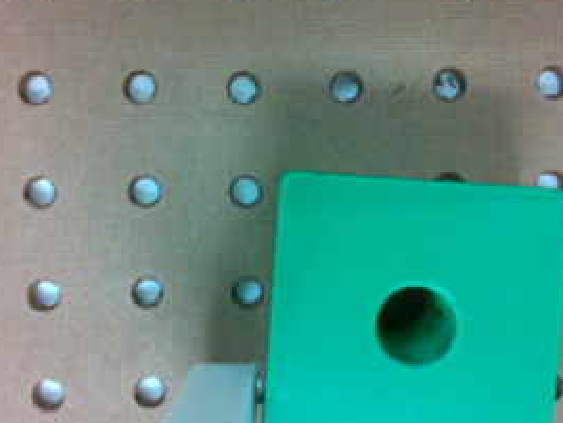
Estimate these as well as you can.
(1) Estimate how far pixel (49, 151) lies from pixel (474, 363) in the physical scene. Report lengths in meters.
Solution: ~0.110 meters
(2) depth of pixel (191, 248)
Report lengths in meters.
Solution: 0.161 meters, roughly.
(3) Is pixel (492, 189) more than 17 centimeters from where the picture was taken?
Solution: No
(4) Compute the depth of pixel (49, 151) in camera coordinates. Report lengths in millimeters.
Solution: Approximately 159 millimeters.
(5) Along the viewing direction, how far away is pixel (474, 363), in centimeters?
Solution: 13.1 centimeters, roughly.
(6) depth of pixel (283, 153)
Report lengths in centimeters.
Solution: Close to 15.9 centimeters.
